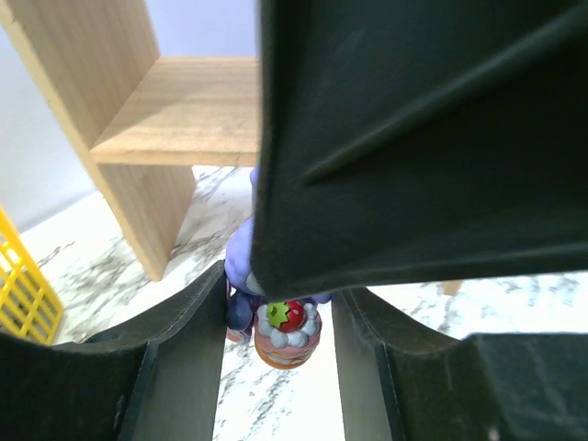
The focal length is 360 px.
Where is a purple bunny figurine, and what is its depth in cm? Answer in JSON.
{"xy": [287, 328], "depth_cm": 12.6}
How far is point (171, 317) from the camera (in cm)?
8.9
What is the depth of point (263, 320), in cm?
13.0
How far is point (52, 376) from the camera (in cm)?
4.5
